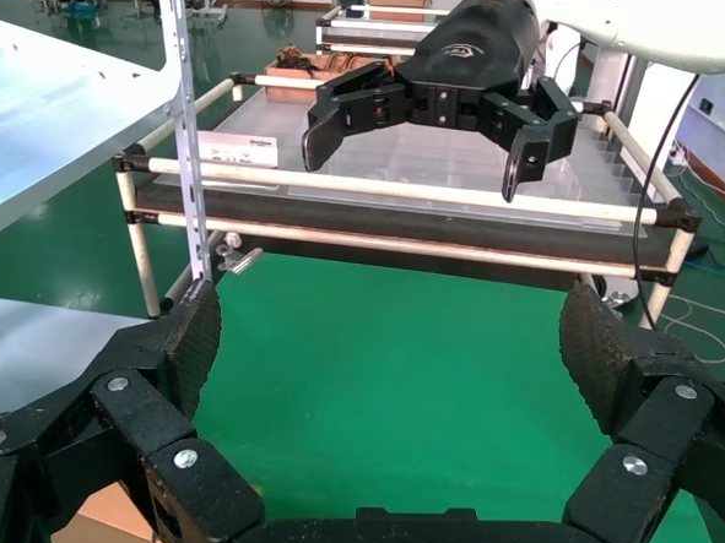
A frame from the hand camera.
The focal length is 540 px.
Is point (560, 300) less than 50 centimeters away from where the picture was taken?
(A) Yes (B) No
(B)
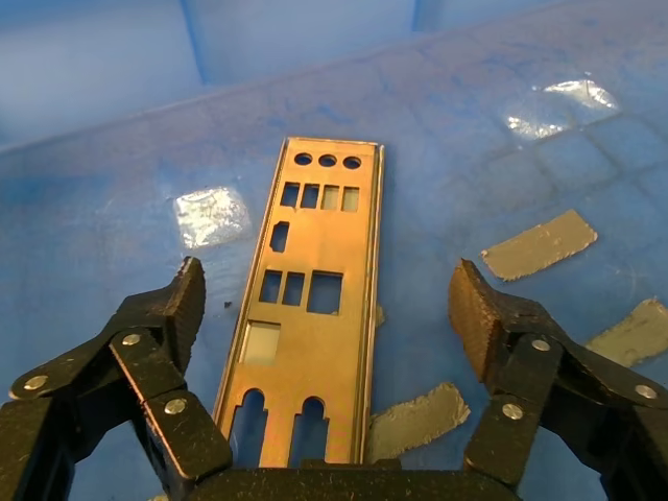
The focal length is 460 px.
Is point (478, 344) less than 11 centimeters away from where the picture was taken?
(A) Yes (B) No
(B)
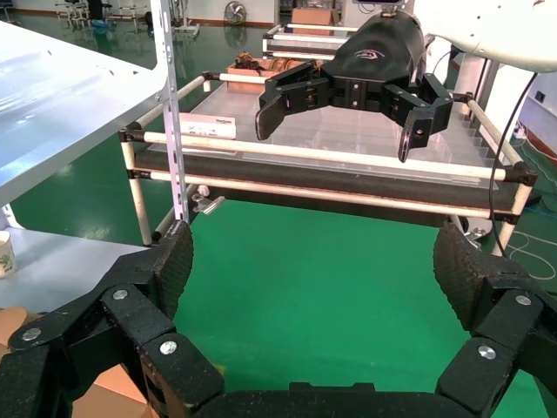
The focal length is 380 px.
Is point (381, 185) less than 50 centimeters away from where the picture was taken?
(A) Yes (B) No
(B)
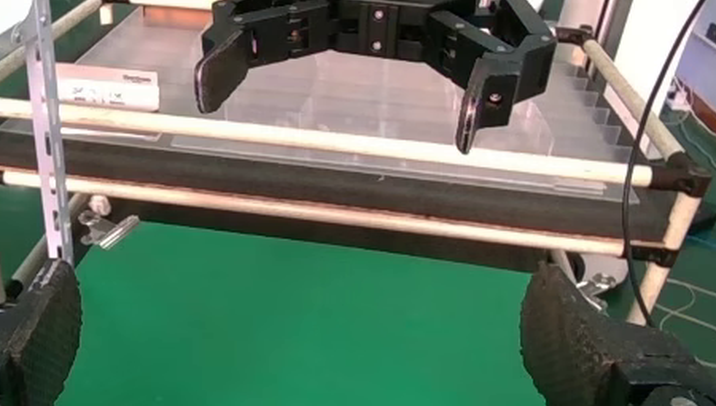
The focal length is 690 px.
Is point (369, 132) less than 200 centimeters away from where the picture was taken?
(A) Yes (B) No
(A)
